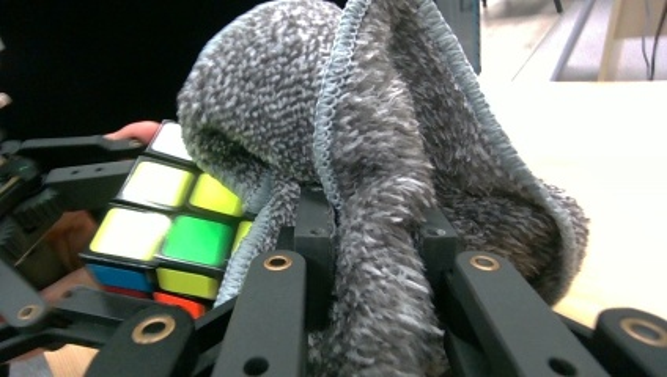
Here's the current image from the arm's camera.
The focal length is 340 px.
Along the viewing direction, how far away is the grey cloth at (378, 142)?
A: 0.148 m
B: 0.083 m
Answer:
B
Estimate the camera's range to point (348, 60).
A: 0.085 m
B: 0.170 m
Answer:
A
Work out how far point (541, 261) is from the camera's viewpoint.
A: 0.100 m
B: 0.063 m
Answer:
A
